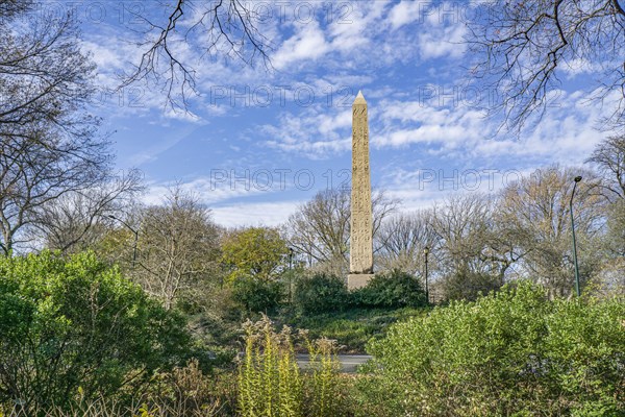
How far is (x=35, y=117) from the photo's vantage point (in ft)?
41.0

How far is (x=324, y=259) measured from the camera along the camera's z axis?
37469 millimetres

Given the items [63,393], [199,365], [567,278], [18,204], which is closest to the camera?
[63,393]

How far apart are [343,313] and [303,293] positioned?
2.31 metres

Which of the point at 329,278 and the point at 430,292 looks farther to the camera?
the point at 430,292

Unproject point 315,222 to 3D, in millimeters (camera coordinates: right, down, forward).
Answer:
(205, 1110, 38062)

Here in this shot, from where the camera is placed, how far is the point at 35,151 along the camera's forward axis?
1326cm

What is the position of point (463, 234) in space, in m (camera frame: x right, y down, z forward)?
(11.21, 1.90, 35.94)

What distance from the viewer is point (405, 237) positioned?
41.1 m

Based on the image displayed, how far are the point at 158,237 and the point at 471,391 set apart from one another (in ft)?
66.8

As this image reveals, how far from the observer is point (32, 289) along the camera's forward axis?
5035 mm

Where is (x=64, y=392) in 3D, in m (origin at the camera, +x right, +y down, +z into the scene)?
(-2.48, 1.84, 4.82)

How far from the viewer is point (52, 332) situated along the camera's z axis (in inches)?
185

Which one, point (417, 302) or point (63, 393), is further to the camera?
point (417, 302)

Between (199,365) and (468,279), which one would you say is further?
(468,279)

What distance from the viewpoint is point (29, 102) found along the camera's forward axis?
12109mm

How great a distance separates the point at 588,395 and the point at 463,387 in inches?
40.1

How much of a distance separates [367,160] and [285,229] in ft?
62.5

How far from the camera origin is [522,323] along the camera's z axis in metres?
4.37

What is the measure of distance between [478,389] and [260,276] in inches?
1302

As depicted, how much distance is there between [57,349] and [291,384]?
2.33m

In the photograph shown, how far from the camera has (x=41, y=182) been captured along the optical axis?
17281mm

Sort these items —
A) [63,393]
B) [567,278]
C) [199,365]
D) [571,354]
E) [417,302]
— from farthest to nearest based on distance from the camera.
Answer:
1. [567,278]
2. [417,302]
3. [199,365]
4. [63,393]
5. [571,354]
